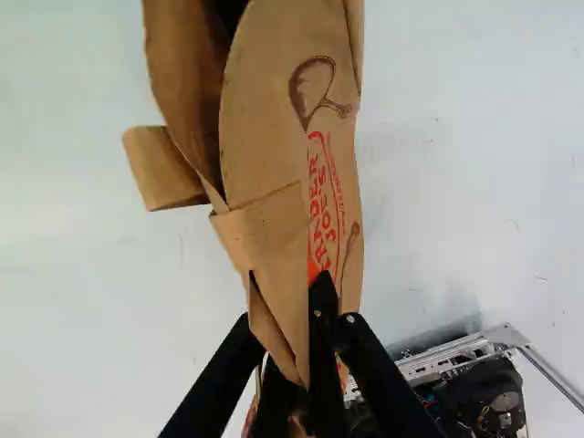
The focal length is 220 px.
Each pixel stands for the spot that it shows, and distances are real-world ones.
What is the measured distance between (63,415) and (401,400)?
1.178 metres

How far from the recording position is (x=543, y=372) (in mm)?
365

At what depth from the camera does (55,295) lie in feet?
1.730

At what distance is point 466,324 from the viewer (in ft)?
1.715

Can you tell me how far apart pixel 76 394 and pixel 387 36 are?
1.222 m

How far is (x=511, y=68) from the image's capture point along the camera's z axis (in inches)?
14.11

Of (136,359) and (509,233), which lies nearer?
(509,233)

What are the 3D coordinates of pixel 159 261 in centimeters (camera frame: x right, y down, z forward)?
(-32.0, 7.5, 48.9)

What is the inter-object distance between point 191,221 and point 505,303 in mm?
742

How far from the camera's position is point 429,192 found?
42.9 cm

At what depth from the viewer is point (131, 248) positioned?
48.1 cm

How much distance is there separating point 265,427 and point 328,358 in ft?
0.124

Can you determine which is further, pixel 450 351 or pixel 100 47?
pixel 450 351

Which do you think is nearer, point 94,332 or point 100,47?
point 100,47

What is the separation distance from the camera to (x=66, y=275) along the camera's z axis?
50.7 centimetres

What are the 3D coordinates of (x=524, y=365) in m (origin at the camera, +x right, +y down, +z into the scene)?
(0.538, 0.330, 0.503)

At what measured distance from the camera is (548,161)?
1.331 ft

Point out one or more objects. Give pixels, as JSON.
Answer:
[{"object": "bag", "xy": [274, 210]}]
